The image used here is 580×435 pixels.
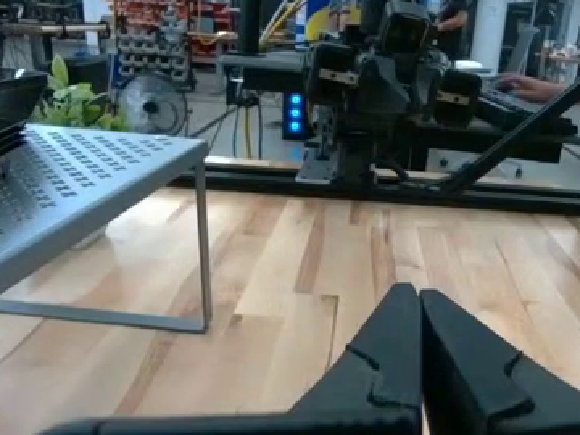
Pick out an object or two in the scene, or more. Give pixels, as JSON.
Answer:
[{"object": "shelf", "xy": [34, 189]}]

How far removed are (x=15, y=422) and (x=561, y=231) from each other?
57.4 cm

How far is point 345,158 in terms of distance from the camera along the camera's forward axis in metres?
0.704

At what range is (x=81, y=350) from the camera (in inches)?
16.08

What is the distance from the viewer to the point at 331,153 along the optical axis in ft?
2.358

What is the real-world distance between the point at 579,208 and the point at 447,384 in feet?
2.246

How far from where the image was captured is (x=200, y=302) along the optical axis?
0.468 metres

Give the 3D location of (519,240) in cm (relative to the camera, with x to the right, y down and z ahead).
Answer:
(26.7, 2.7, 57.4)

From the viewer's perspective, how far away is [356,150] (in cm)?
70.1

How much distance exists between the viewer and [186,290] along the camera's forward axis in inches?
19.05

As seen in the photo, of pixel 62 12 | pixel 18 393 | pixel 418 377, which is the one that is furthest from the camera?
pixel 62 12

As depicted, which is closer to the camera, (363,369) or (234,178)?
(363,369)

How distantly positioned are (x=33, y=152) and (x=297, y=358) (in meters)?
0.221

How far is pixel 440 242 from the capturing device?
57.1 centimetres

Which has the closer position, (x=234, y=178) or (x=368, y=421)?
(x=368, y=421)

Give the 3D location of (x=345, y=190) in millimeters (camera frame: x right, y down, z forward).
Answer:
(75, -35, 684)

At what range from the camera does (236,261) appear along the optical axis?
529 millimetres

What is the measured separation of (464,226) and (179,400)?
15.63 inches
